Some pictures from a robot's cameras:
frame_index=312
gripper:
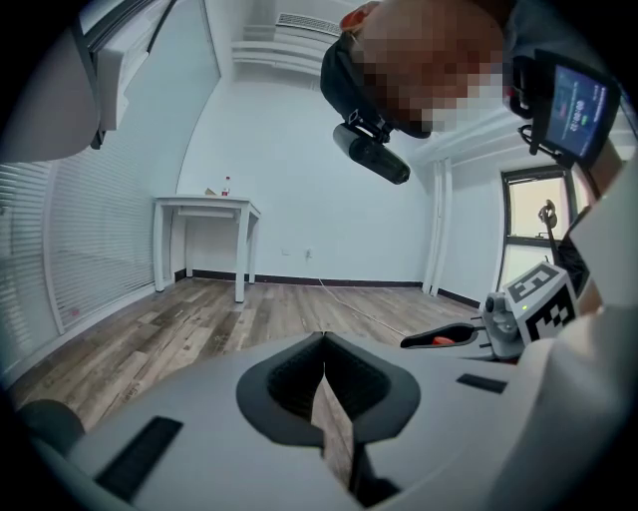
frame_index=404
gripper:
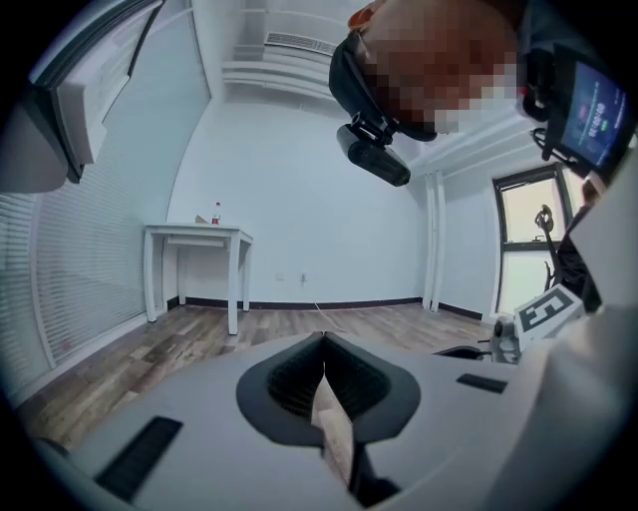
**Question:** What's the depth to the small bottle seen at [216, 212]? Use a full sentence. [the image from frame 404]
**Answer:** The small bottle seen at [216, 212] sits 110 centimetres from the camera.

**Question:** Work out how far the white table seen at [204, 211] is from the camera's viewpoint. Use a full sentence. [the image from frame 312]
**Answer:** The camera's distance to the white table seen at [204, 211] comes out to 94 centimetres.

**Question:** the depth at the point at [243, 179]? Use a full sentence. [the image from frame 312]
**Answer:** The depth of the point at [243, 179] is 141 centimetres.

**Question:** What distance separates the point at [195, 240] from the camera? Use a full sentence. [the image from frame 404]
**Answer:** The range from the camera to the point at [195, 240] is 90 centimetres.

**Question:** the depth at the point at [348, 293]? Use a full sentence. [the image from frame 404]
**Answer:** Looking through the camera, the point at [348, 293] is about 179 centimetres away.

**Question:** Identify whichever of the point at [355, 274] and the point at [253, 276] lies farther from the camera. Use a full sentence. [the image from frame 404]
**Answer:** Ranking the point at [355, 274] and the point at [253, 276] by depth, the farther comes out as the point at [355, 274].

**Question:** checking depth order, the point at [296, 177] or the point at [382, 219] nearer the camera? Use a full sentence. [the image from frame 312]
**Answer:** When the point at [296, 177] and the point at [382, 219] are compared by distance to the camera, the closer is the point at [296, 177].

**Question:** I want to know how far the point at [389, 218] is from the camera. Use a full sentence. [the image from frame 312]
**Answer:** The depth at the point at [389, 218] is 190 centimetres.

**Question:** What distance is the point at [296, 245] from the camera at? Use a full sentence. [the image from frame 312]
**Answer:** The distance between the lens and the point at [296, 245] is 166 centimetres.

